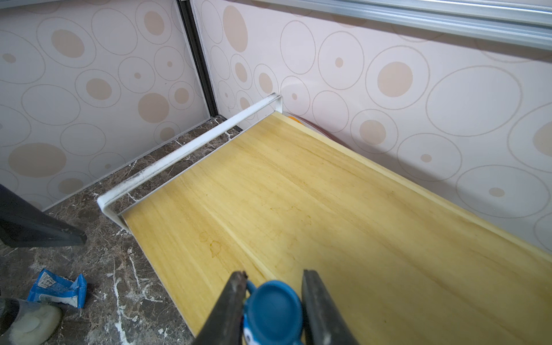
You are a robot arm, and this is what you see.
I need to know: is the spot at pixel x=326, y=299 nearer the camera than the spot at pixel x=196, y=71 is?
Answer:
Yes.
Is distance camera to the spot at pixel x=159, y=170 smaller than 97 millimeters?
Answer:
No.
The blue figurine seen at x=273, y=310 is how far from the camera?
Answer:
Maybe 78 millimeters.
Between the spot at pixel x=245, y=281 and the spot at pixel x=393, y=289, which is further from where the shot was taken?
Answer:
The spot at pixel x=393, y=289 is the more distant one.
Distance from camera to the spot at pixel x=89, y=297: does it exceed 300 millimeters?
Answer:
Yes.
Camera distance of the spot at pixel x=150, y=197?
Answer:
Somewhere near 175 millimeters.
